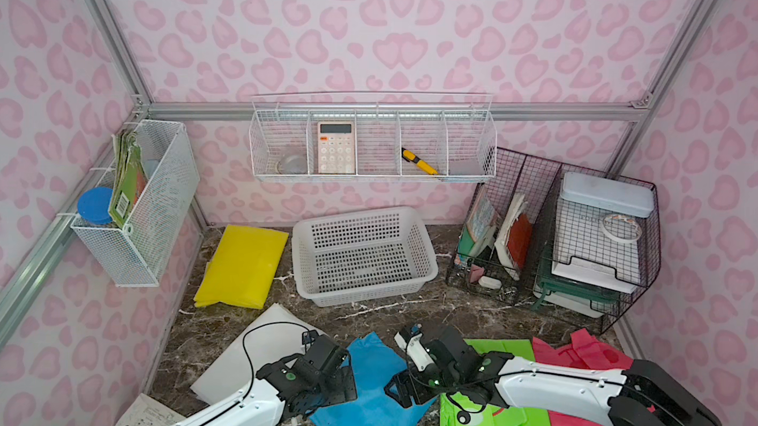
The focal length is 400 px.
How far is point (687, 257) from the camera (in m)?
0.895
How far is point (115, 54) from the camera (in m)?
0.846
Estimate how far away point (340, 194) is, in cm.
119.2
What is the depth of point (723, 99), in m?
0.796
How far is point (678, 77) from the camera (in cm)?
88.9
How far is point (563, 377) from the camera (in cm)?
54.2
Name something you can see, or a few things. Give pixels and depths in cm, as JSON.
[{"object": "yellow folded raincoat", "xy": [242, 268], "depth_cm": 112.3}, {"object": "white plastic basket", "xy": [348, 257], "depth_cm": 114.7}, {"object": "red book", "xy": [513, 244], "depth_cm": 108.2}, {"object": "white eraser block", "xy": [485, 282], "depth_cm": 104.5}, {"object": "green folder", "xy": [467, 244], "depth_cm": 112.0}, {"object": "yellow utility knife", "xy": [407, 155], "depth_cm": 99.5}]
